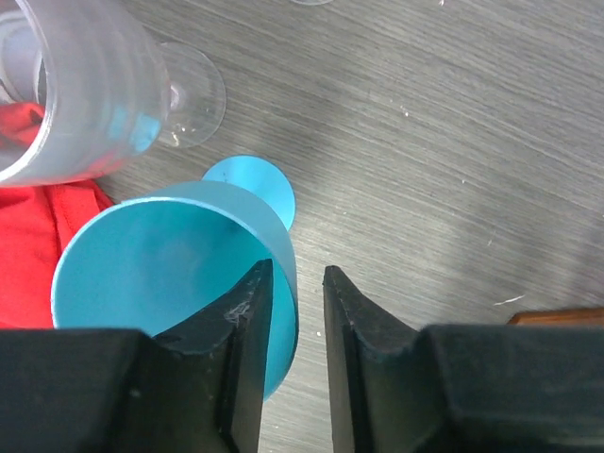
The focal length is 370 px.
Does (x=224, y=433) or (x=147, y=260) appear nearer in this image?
(x=224, y=433)

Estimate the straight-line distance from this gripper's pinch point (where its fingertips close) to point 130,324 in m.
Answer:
0.071

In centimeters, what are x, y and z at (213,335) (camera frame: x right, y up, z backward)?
(-1.8, -2.2, -7.6)

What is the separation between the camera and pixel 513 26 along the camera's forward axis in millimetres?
242

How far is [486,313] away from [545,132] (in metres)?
0.148

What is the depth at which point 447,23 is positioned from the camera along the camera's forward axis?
241 millimetres

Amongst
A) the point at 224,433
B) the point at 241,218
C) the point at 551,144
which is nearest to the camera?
the point at 224,433

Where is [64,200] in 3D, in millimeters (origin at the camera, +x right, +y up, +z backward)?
(-156, 18, -241)

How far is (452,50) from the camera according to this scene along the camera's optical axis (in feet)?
0.807

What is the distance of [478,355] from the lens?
3.3cm

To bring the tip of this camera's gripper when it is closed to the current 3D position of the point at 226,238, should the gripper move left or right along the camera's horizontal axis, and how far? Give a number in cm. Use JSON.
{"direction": "left", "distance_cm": 3.8}

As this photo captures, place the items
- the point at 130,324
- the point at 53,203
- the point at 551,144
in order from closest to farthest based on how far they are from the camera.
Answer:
the point at 130,324, the point at 53,203, the point at 551,144

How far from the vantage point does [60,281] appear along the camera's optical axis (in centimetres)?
11.9

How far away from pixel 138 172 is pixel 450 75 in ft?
0.763

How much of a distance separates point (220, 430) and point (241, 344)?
1.5 cm

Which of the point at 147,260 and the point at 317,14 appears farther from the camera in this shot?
the point at 317,14

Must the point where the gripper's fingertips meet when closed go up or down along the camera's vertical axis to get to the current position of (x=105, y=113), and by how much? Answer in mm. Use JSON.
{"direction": "up", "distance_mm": 52}

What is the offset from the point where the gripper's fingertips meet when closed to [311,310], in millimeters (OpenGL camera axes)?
(10, -51, -155)

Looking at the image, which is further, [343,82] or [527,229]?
[527,229]

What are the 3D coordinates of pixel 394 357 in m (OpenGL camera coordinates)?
(0.011, -0.016, -0.044)

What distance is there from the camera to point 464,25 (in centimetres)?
24.1

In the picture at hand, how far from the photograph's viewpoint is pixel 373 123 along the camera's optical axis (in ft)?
0.854

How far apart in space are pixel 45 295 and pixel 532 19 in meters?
0.368

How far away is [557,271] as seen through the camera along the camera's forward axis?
0.294m

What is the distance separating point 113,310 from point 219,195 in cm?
6.3

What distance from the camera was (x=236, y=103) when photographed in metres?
0.257

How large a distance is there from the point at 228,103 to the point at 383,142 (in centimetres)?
11.3
